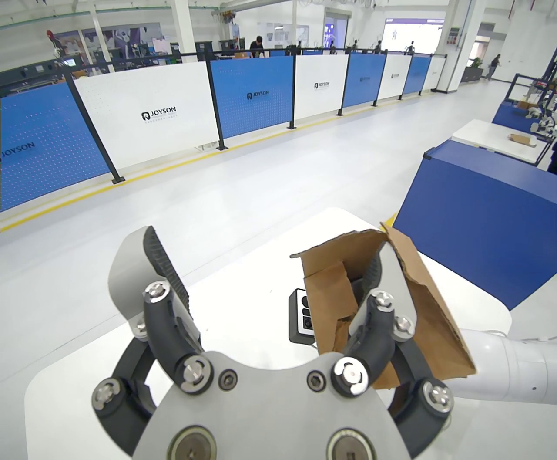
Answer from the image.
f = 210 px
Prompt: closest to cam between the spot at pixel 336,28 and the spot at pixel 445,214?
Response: the spot at pixel 445,214

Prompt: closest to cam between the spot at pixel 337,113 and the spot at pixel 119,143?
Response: the spot at pixel 119,143

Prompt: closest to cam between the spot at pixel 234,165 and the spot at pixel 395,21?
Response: the spot at pixel 234,165

